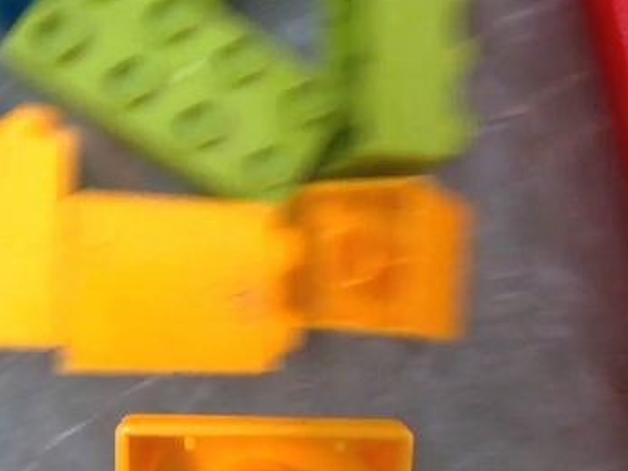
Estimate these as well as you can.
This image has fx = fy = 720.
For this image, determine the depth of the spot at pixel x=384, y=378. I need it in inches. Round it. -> ~7 in
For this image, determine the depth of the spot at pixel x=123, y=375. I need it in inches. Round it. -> ~6 in
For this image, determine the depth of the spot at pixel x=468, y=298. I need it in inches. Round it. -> ~7 in
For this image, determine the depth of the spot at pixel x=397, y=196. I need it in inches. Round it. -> ~6 in
